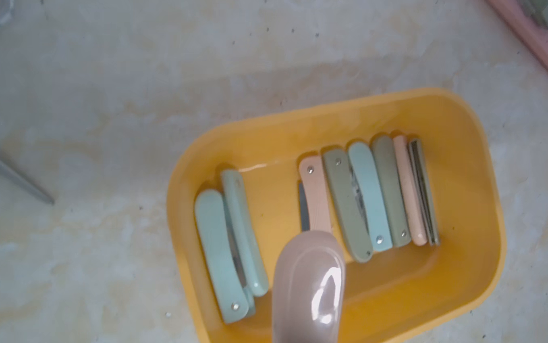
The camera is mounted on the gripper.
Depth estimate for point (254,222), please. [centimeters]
Around 22.8 cm.
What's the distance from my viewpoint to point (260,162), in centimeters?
I'd estimate 23.3 cm.
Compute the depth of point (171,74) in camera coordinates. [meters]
Maybe 0.234 m.
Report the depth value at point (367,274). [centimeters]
The depth is 24.0 cm.
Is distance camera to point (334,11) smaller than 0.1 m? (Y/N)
N
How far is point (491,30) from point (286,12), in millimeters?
Around 234 mm, point to point.
